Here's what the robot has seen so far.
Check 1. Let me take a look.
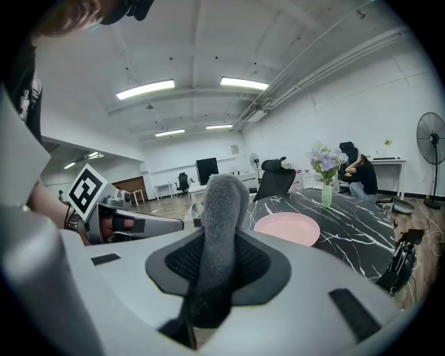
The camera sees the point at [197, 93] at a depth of 266 centimetres.
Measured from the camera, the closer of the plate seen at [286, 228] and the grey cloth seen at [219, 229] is the grey cloth.
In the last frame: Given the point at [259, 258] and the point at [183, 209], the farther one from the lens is the point at [183, 209].
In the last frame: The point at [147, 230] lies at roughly 12 centimetres from the camera.
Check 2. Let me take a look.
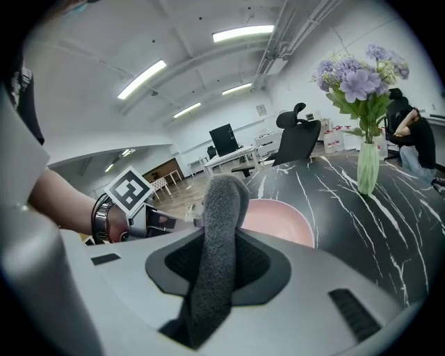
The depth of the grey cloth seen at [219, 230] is 8 centimetres.
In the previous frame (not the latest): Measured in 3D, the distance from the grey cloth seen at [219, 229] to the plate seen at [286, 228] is 44 centimetres.
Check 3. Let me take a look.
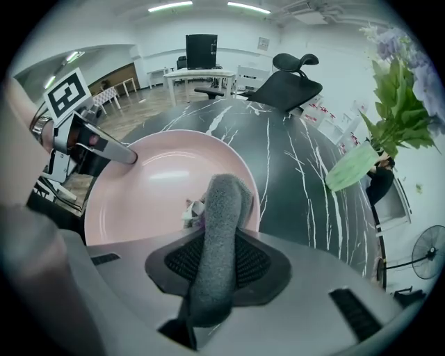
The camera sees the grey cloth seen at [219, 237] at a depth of 8 centimetres.
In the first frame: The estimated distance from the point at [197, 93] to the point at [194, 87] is 22 centimetres.
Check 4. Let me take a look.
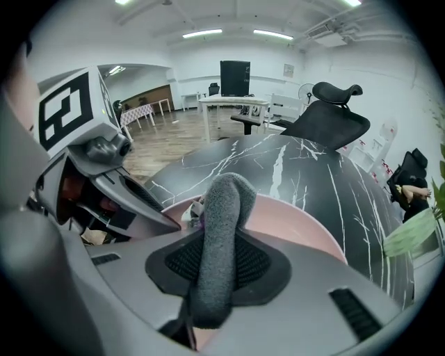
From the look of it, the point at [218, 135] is 218 centimetres from the camera.
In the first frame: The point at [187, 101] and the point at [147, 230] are 408 centimetres apart.
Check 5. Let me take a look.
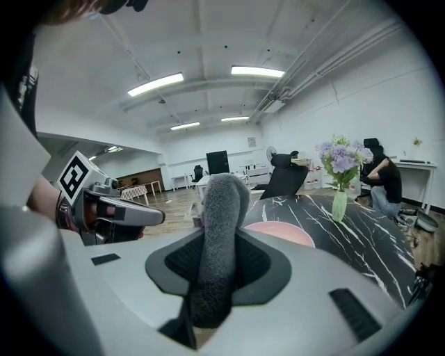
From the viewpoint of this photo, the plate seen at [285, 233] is 31 centimetres away.
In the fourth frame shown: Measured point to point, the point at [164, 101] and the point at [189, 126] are 348 centimetres apart.
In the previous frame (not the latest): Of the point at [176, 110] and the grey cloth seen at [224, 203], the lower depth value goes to the grey cloth seen at [224, 203].
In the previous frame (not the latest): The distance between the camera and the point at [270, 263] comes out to 5 centimetres.
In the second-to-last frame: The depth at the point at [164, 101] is 421 centimetres.
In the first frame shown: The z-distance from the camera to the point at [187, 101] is 305 centimetres.
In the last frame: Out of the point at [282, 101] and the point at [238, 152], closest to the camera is the point at [282, 101].
